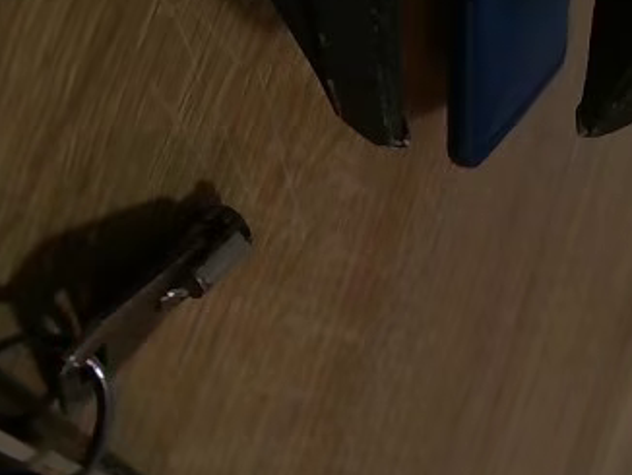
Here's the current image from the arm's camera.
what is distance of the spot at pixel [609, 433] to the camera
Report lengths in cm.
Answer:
31.2
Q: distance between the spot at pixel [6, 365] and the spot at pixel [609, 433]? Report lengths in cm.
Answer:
27.2
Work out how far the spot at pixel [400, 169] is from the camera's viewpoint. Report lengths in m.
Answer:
0.149
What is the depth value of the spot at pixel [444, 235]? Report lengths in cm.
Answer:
16.7
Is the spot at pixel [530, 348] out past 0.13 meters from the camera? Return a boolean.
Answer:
true
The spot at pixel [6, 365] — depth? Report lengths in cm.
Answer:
10.1
